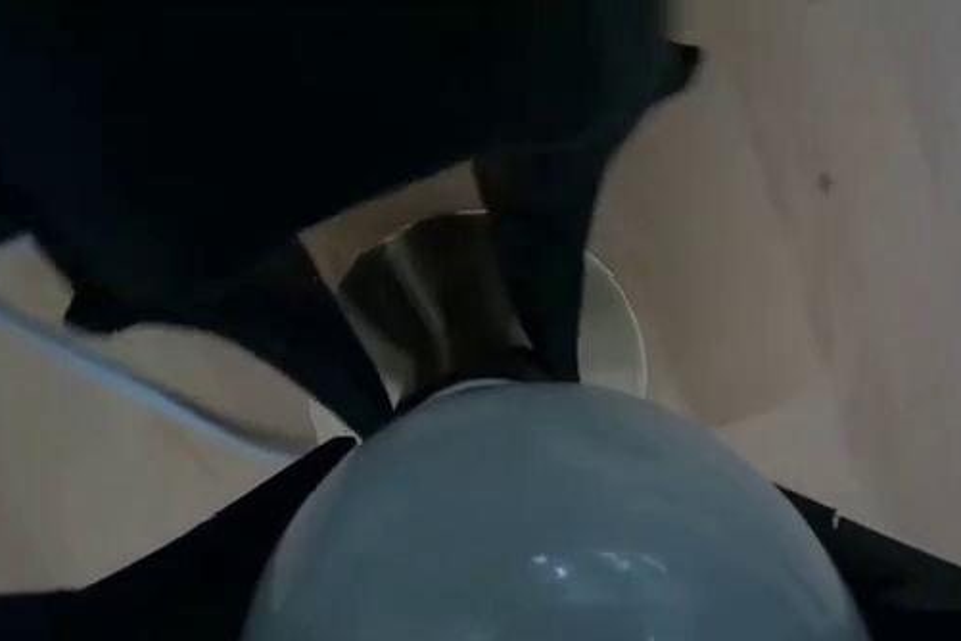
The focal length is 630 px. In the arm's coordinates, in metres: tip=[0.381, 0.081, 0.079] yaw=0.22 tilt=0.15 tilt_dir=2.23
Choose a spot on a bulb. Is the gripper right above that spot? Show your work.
Bulb: at (545, 538)
Spot straight below the gripper: (502, 456)
Error right in the image ≈ 0.002 m
Error up in the image ≈ 0.013 m (measured in the arm's xy plane; from this camera angle, the point appears below the landing spot)
Image right, in the arm's axes = (cos(yaw), sin(yaw)) = (cos(0.22), sin(0.22)) = (0.976, 0.218)
Image up, in the arm's axes = (-sin(yaw), cos(yaw)) = (-0.218, 0.976)
Move = error right × image right + error up × image up = 0.002 × (0.976, 0.218) + 0.013 × (-0.218, 0.976) = (-0.001, 0.013) m
New position = tip + move = (0.381, 0.081) + (-0.001, 0.013) = (0.380, 0.094) m
Length of the move = √((-0.001)² + 0.013²) = 0.013 m
Lined up (within 0.02 m)? 0.013 < 0.02, so yes
